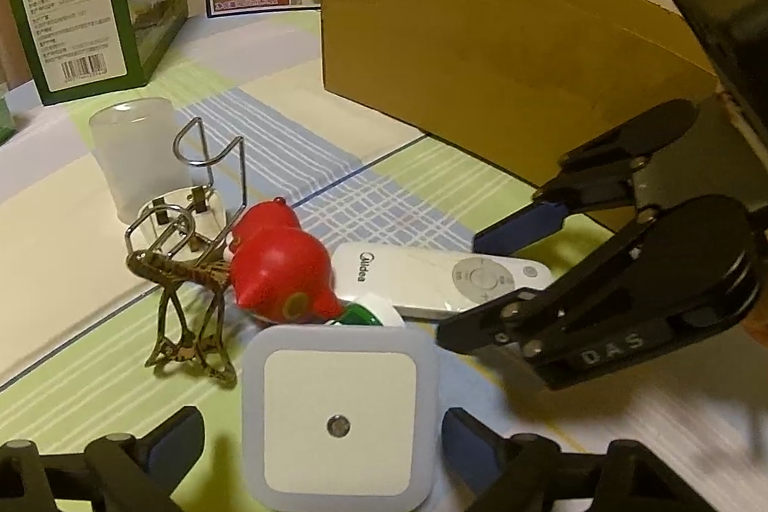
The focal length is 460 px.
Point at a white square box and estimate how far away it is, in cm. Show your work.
Position in the image: (339, 406)
Endpoints: (242, 420), (436, 420)
Size in the image = 436 - 242 = 194 px
Actual size ~ 6.4 cm
Depth = focal length * actual size / size in the image = 460 * 6.4 / 194 = 15.2 cm
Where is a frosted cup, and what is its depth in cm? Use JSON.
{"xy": [133, 134], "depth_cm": 22.5}
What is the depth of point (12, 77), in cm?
97.1
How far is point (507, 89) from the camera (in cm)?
25.8
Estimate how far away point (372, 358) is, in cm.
14.7
